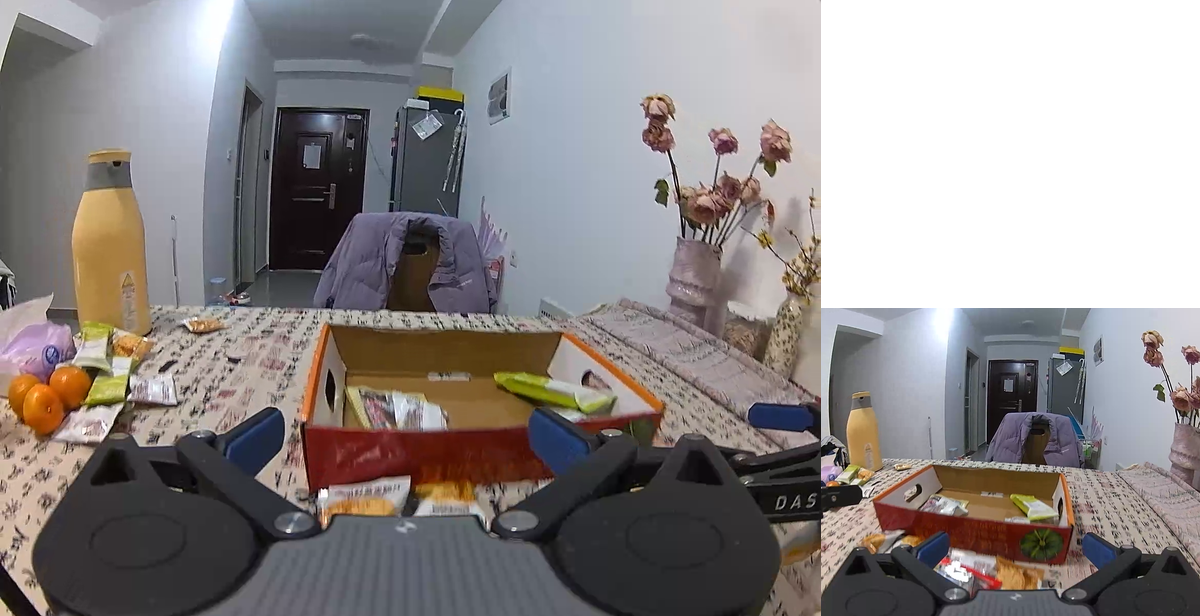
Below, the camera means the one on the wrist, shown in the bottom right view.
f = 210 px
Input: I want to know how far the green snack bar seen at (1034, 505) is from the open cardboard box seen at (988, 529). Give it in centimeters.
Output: Approximately 12.5 centimeters.
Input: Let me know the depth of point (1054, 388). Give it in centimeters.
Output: The camera is 296.0 centimeters from point (1054, 388).
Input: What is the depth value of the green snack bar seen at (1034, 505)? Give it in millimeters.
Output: The green snack bar seen at (1034, 505) sits about 363 millimeters away.
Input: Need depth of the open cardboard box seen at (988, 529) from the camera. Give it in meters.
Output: Approximately 0.261 meters.
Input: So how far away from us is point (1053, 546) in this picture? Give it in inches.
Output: Somewhere near 10.0 inches.
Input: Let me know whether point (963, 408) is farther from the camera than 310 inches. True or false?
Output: false
